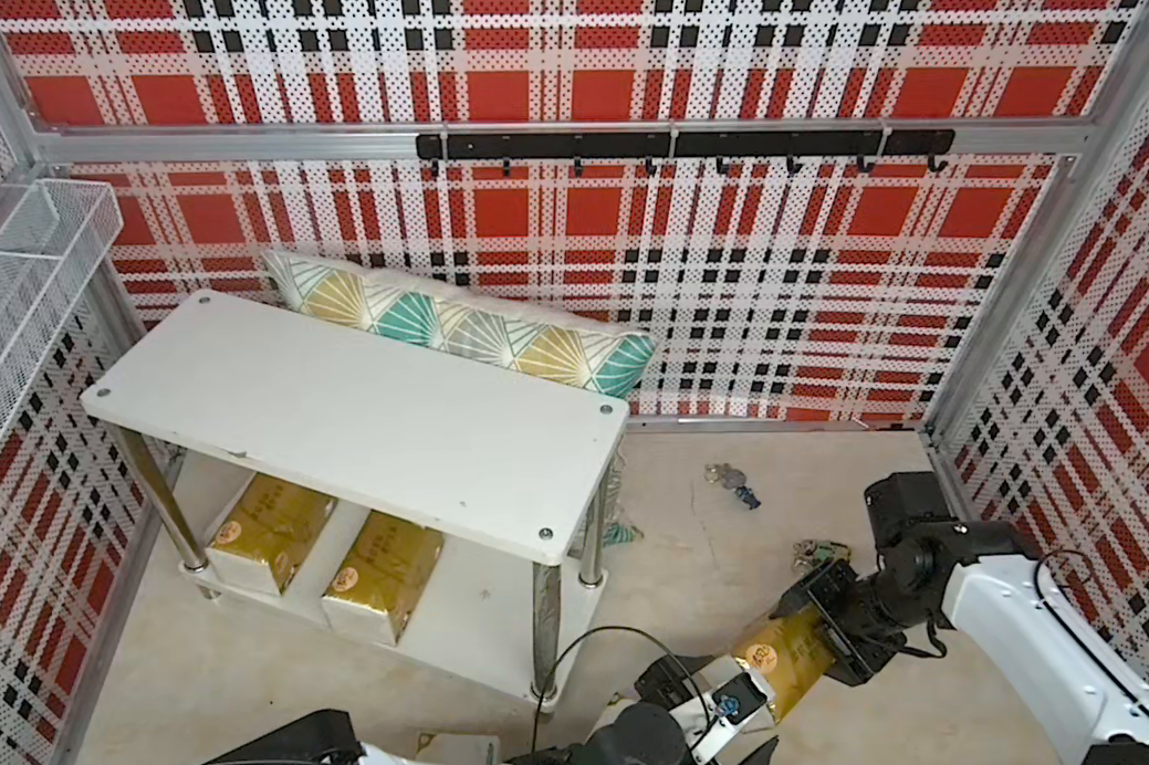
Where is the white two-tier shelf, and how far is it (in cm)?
(450, 510), 69.4 cm
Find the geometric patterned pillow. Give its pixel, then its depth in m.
(595, 358), 0.783 m
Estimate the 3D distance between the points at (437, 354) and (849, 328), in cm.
65.6
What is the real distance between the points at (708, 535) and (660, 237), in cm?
40.2
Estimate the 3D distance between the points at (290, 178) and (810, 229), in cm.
65.1
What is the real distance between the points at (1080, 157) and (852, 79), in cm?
28.6
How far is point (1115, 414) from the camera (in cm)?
91.5
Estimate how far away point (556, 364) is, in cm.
79.8
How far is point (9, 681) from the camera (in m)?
0.891
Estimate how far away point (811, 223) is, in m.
1.030
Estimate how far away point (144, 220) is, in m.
1.005
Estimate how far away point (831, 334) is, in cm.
117.3
